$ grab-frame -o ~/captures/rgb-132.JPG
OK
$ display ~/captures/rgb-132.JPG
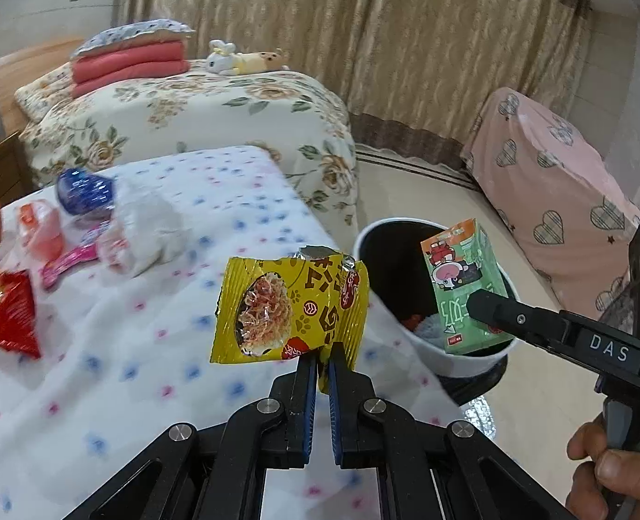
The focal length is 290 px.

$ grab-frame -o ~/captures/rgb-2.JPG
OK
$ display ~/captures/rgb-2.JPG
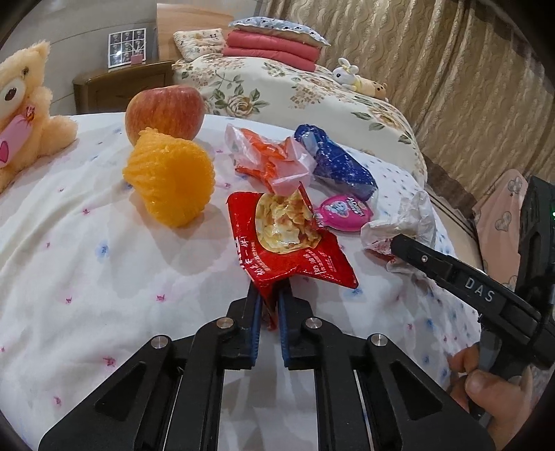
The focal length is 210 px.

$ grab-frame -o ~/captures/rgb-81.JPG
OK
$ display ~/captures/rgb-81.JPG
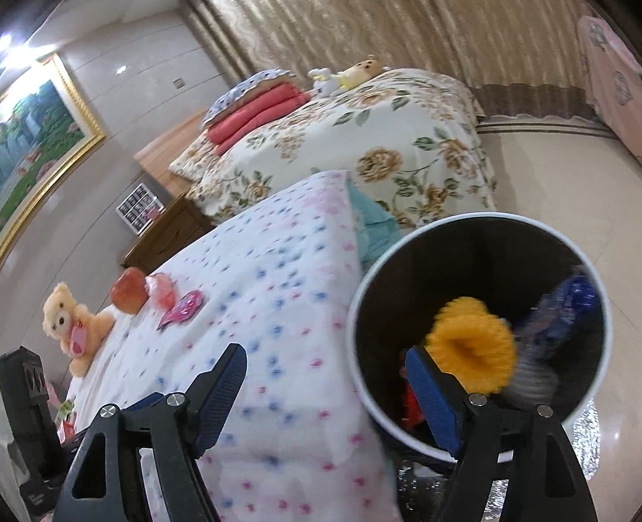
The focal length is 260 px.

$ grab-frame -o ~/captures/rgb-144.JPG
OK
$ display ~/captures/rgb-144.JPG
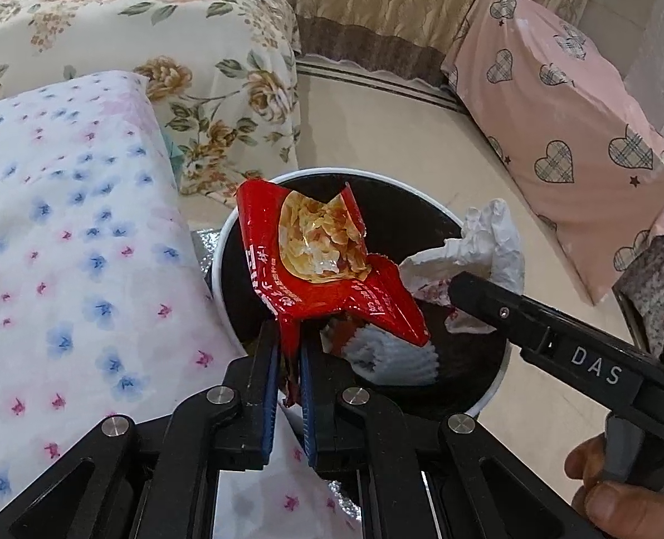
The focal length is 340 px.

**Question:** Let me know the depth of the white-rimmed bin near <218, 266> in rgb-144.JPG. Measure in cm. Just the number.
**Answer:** 17.3

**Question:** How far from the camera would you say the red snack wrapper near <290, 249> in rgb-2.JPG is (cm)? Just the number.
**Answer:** 11.2

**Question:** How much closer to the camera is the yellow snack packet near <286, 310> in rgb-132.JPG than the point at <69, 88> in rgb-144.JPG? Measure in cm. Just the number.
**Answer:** 11.5

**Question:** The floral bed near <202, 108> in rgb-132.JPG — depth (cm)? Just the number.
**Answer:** 74.9

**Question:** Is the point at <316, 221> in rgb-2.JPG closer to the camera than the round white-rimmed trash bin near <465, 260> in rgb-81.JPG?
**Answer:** Yes.

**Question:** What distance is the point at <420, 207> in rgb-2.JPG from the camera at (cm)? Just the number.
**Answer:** 13.7

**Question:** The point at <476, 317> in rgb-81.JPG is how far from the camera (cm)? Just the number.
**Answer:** 13.4

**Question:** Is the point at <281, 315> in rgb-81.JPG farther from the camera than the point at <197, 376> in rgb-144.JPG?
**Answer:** Yes.

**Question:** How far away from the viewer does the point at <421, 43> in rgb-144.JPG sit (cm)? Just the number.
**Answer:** 162.5

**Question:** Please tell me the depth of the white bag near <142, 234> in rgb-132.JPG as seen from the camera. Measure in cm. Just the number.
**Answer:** 16.5

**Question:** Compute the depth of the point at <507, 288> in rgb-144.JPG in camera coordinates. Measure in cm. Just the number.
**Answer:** 15.5

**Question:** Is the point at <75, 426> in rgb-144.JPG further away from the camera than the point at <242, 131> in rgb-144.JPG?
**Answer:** No.

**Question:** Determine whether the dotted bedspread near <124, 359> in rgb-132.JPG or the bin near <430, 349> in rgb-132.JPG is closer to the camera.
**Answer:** dotted bedspread

